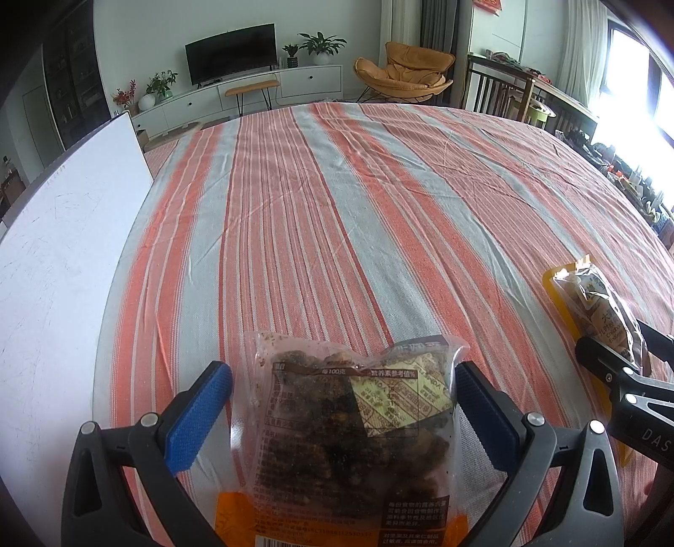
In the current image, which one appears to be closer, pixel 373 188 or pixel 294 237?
pixel 294 237

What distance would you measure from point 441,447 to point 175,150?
438 millimetres

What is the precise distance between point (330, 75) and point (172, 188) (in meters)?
2.570

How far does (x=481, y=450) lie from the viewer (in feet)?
0.288

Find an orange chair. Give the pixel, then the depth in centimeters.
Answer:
[400, 72], 149.2 centimeters

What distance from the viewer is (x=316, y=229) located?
170 mm

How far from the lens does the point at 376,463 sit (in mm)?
74

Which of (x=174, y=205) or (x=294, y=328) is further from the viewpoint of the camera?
(x=174, y=205)

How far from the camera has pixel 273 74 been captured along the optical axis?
1.729 m

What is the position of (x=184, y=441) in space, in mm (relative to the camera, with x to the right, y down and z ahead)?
(-49, 48, 61)

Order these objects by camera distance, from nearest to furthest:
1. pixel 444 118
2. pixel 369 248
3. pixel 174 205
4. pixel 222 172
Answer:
pixel 369 248 → pixel 174 205 → pixel 222 172 → pixel 444 118

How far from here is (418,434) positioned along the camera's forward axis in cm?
7.8

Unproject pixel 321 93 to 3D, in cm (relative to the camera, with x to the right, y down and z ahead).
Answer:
(-18.3, -191.2, 199.7)

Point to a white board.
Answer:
[63, 261]

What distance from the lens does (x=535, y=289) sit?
0.459ft

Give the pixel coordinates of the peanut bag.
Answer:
(598,307)

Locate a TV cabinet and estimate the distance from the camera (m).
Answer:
(309,82), 1.883 m

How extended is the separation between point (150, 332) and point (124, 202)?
0.147 metres

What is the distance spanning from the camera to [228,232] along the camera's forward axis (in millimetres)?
170

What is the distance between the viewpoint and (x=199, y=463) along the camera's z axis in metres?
0.085

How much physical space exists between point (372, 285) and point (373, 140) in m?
0.209
